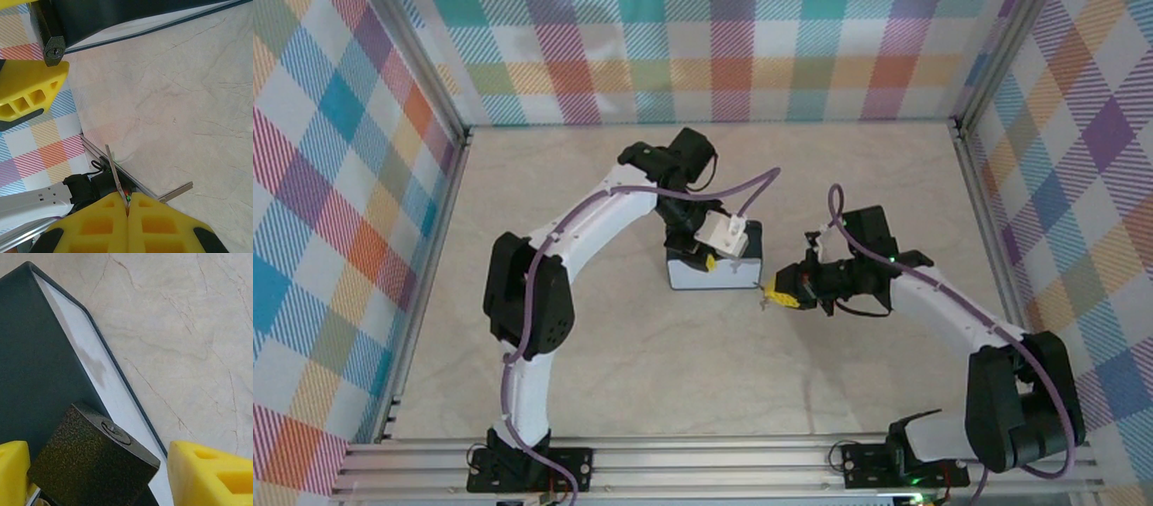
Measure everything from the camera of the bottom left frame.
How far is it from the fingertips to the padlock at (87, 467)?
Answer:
0.017 m.
